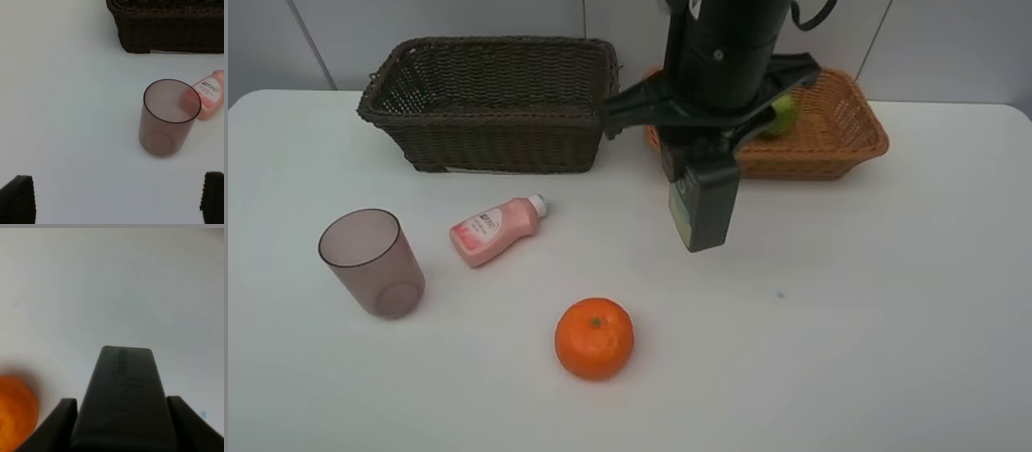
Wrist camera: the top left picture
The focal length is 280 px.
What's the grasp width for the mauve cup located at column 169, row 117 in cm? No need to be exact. 6cm
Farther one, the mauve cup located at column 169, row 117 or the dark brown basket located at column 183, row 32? The dark brown basket
